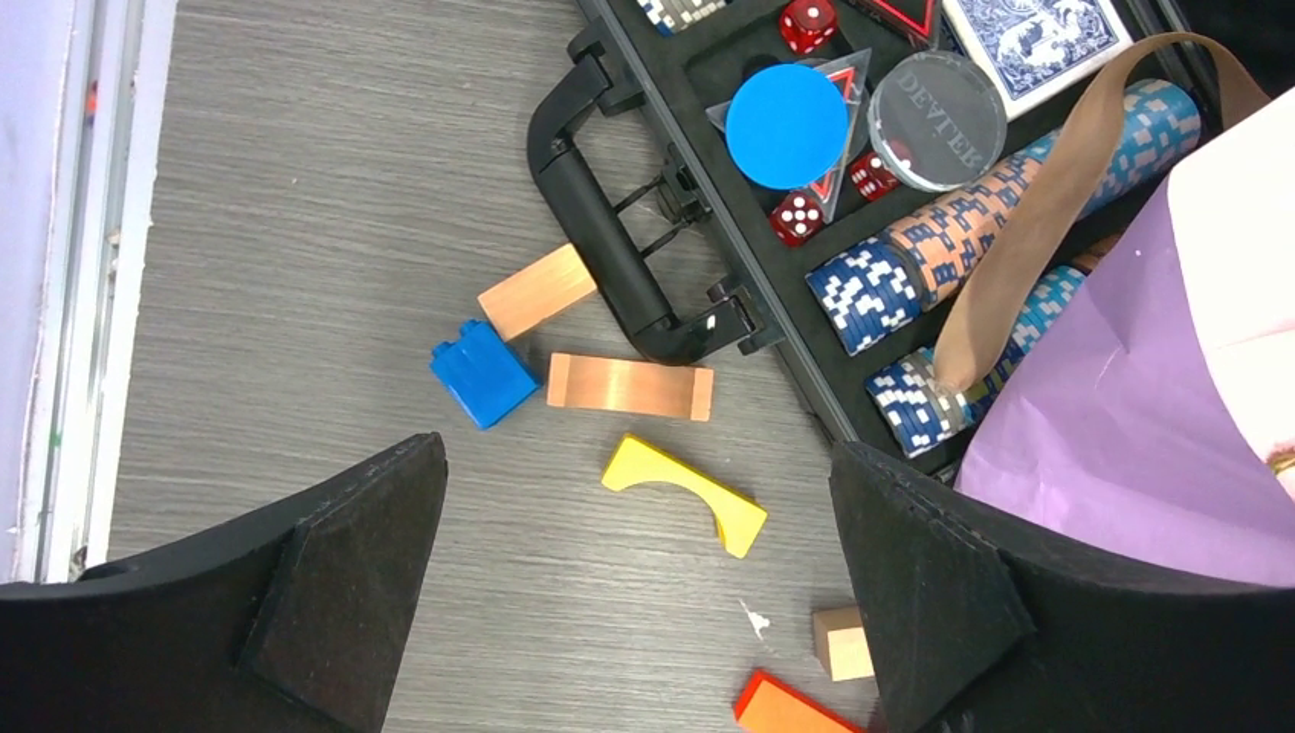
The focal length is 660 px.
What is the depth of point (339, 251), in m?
0.32
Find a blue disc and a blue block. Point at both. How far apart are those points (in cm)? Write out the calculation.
Blue disc: at (788, 121), depth ~ 27.1 cm
Blue block: at (478, 370), depth ~ 29.3 cm
Gap in the image plane ~ 16.8 cm
Depth gap = 29.3 - 27.1 = 2.2 cm
Straight-line distance = sqrt(gap in the image plane**2 + depth gap**2) = sqrt(16.8**2 + 2.2**2) = 16.9 cm
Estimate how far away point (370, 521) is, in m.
0.11
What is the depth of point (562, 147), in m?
0.30
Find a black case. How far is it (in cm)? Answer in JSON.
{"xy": [645, 72], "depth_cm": 27.5}
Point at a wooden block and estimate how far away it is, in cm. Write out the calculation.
Pixel: (545, 289)
Edge pixels: (490, 320), (584, 265)
Size in the image = sqrt((584 - 490)**2 + (320 - 265)**2) = 109 px
True size ~ 4.9 cm
Depth = focal length * true size / size in the image = 660 * 4.9 / 109 = 29.7 cm
